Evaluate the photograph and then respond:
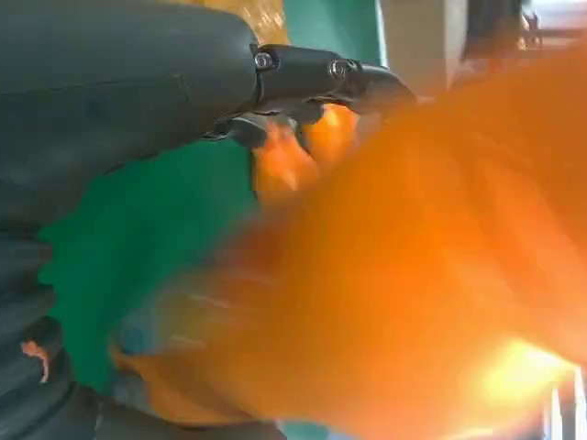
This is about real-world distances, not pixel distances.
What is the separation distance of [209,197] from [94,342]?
16.1 cm

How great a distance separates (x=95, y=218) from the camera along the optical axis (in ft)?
0.953

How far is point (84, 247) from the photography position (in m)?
0.286

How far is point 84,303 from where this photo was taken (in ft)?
0.959

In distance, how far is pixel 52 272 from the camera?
26.8cm

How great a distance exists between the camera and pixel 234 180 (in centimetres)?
42.9

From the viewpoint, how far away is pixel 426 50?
769 mm

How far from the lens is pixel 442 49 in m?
0.754

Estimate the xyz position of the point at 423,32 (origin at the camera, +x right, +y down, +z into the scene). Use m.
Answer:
(0.253, -0.365, 0.742)

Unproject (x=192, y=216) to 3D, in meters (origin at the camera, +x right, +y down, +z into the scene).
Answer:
(-0.094, -0.003, 0.378)

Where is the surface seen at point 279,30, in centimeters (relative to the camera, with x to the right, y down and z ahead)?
(-1.5, -21.4, 44.7)

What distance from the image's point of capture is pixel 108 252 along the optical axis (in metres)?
0.304

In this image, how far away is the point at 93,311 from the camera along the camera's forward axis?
0.299m
